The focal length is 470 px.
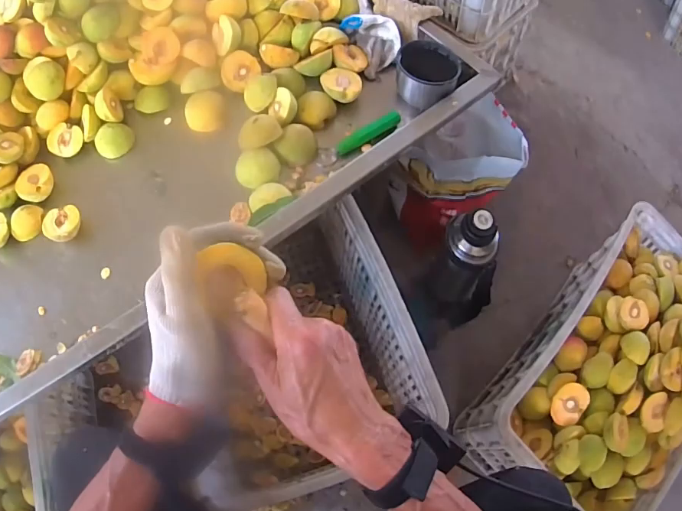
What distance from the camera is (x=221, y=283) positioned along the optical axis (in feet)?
1.081

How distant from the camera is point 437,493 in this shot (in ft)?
1.036

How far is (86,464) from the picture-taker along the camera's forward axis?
1.226ft

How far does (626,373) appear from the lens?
0.651 m

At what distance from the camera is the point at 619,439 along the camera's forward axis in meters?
0.615

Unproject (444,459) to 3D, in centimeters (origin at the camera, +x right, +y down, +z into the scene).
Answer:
(9.2, 16.3, 35.3)

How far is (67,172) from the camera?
2.056 feet

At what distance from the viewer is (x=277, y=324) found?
33.3 centimetres

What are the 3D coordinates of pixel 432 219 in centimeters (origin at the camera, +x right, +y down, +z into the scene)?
(18.9, -7.1, 95.0)

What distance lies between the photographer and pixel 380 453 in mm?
321

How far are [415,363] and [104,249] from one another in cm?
47.5

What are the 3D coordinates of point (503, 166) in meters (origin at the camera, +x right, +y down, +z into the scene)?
(0.320, -0.162, 0.858)

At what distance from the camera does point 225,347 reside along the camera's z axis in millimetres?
335
